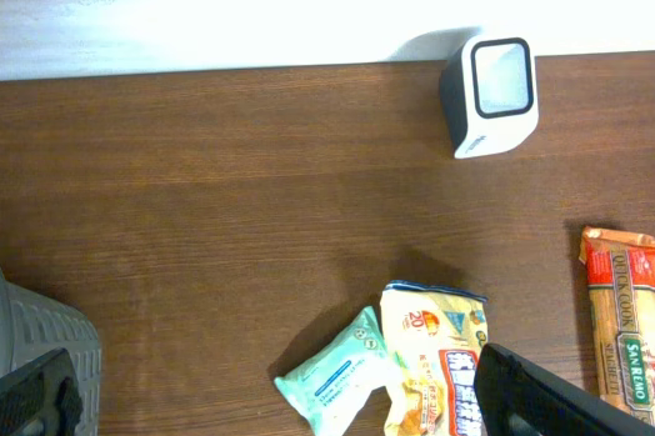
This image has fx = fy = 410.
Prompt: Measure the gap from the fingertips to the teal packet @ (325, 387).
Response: approximately 34.7 centimeters

